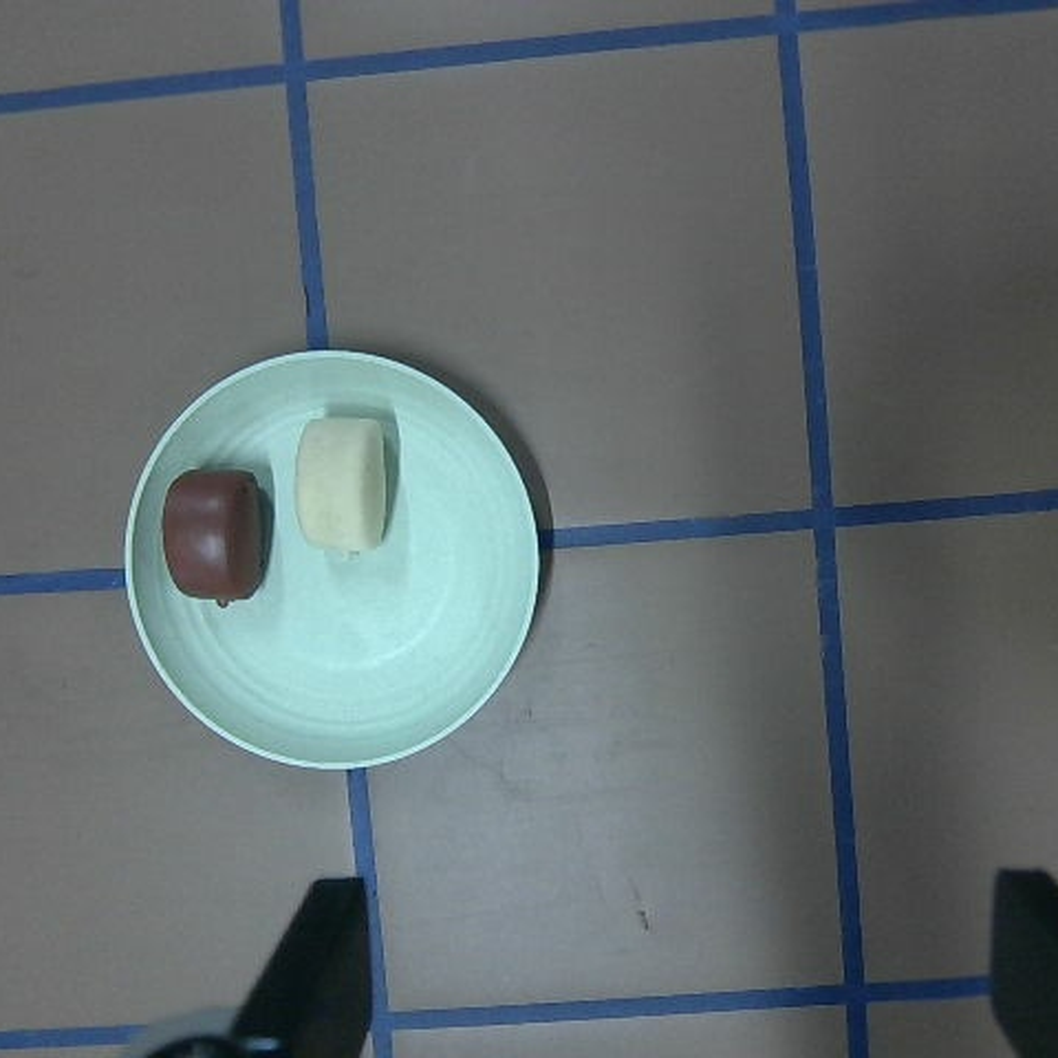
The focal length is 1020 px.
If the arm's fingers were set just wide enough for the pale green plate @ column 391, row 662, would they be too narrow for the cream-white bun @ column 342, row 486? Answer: No
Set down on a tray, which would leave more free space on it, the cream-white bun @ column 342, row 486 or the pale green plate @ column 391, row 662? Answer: The cream-white bun
